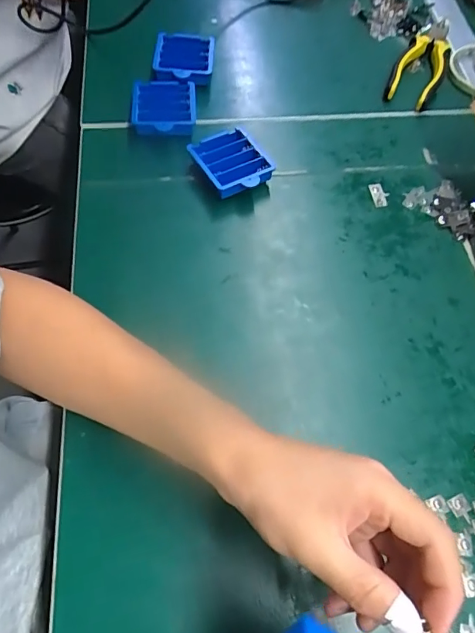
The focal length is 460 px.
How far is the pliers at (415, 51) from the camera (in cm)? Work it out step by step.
Edges: (447, 24), (415, 108)
Physical size across the line of sight ~ 10.8 cm
Size in the image = sqrt((447 - 415)**2 + (108 - 24)**2) = 90 px
Distance from the camera = focal length * physical size / size in the image = 460 * 10.8 / 90 = 55.2 cm
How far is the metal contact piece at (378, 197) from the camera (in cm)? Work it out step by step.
Edges: (375, 183), (384, 207)
Physical size across the line of sight ~ 2.6 cm
Size in the image = sqrt((384 - 375)**2 + (207 - 183)**2) = 26 px
Distance from the camera = focal length * physical size / size in the image = 460 * 2.6 / 26 = 46.0 cm
